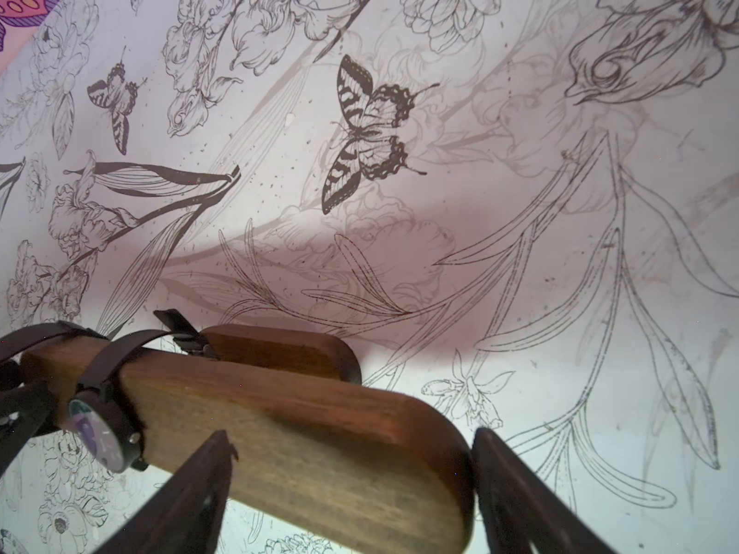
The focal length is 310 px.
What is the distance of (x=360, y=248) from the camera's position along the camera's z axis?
0.621 feet

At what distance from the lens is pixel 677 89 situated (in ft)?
0.45

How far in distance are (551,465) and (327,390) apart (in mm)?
123

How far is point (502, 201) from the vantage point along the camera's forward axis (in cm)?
16.1

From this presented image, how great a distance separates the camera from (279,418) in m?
0.10

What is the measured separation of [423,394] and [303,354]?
0.07 metres

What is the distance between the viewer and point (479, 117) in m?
0.17

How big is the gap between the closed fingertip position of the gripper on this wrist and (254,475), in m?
0.04

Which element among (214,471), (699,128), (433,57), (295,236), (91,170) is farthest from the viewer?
(91,170)

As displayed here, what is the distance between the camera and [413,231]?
0.583ft

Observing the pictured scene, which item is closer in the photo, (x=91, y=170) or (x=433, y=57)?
(x=433, y=57)

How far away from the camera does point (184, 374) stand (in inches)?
4.73

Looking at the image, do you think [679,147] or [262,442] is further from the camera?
[679,147]

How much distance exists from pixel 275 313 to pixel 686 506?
217mm

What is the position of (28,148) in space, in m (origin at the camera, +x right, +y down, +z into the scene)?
(-0.405, -0.142, 0.341)

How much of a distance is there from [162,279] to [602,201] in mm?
302

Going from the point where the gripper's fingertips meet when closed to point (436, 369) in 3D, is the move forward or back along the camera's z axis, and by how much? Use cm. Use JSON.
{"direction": "forward", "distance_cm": 7.7}

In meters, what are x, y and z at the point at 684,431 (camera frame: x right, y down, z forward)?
(0.129, 0.059, 0.138)

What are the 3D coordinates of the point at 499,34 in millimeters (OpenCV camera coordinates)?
(66, -115, 162)

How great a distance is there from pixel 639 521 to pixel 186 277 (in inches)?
11.76

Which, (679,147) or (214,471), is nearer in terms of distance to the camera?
(214,471)

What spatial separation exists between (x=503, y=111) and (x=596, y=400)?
13.5cm

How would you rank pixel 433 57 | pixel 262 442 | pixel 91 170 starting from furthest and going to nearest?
pixel 91 170, pixel 433 57, pixel 262 442

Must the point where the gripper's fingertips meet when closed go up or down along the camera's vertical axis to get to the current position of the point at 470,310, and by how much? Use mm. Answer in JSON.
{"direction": "up", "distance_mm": 33}

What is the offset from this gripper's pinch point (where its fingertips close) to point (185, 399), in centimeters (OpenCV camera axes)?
(-6.5, -0.6, 1.9)

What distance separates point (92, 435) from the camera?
13.6 centimetres

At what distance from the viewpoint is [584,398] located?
14.9 cm
